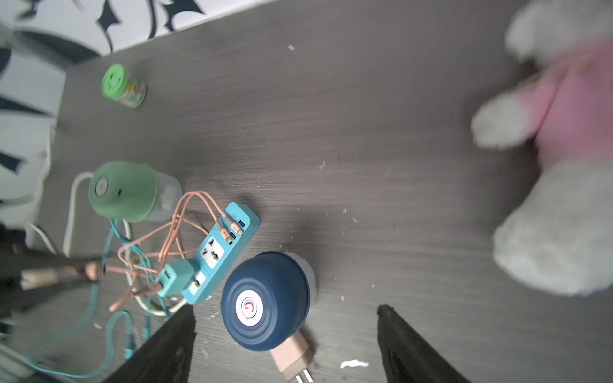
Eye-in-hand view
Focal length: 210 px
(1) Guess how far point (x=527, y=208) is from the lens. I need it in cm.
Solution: I'd estimate 19.4 cm.
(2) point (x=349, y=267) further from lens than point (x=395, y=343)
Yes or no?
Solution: Yes
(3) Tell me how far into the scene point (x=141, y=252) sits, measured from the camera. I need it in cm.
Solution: Depth: 41.4 cm.
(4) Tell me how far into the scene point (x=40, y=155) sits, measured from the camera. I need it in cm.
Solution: It's roughly 61.3 cm from the lens.
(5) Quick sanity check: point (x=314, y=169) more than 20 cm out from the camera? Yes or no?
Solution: Yes
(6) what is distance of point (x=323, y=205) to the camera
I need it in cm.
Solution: 31.7 cm from the camera.
